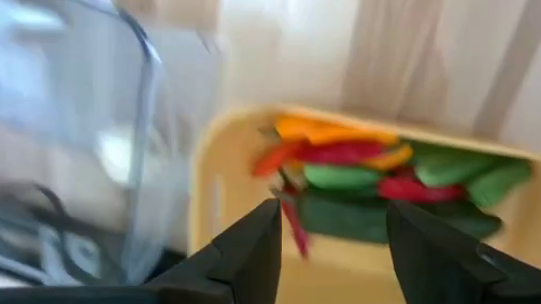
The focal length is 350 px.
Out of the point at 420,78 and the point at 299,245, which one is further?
the point at 299,245

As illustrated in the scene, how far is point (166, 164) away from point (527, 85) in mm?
243

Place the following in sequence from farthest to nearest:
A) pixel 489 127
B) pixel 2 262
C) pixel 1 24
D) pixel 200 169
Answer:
1. pixel 2 262
2. pixel 1 24
3. pixel 489 127
4. pixel 200 169

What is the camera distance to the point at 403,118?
0.219 meters

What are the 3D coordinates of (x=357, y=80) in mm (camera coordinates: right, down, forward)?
(56, -46, 220)

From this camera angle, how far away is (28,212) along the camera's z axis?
1.058 ft

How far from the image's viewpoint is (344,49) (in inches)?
8.50

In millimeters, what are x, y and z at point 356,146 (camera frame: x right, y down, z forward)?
(52, -3, 208)

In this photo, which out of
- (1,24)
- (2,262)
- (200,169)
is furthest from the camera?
(2,262)

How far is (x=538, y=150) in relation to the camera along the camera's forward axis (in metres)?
0.203

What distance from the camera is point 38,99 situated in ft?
0.955

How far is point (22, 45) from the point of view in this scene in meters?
0.278

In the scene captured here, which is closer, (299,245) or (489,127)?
(489,127)

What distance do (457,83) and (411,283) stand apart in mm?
162

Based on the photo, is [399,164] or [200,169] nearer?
[200,169]

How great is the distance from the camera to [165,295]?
0.038 metres

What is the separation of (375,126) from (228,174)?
9.2cm

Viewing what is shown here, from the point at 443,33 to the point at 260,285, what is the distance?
18.8cm

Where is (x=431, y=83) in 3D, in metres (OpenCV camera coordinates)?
(0.100, -0.043, 0.208)

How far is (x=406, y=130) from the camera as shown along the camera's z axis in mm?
173

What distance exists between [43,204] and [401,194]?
309 mm

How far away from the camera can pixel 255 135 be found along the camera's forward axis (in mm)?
238

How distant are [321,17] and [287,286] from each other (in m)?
0.183
